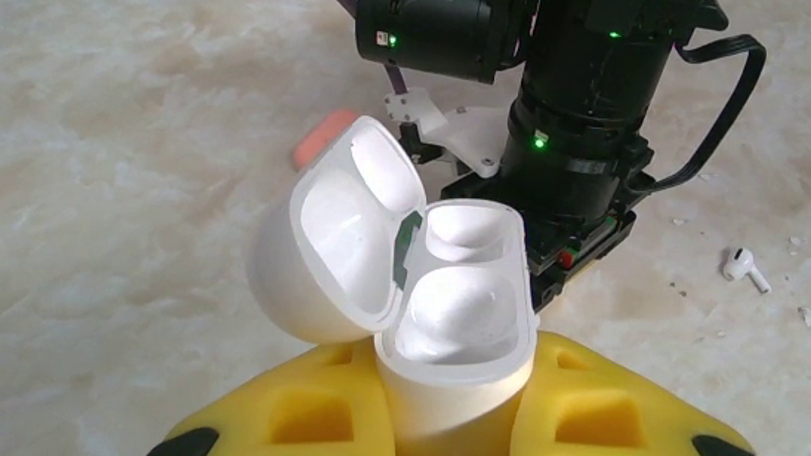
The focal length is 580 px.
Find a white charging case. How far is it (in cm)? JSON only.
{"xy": [444, 298], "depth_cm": 8.3}
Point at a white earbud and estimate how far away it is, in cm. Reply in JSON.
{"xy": [740, 265], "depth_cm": 37.2}
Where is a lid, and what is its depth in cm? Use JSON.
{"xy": [326, 262], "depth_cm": 7.2}
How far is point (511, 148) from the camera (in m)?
0.270
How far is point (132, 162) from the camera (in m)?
0.402
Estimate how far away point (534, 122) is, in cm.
25.0
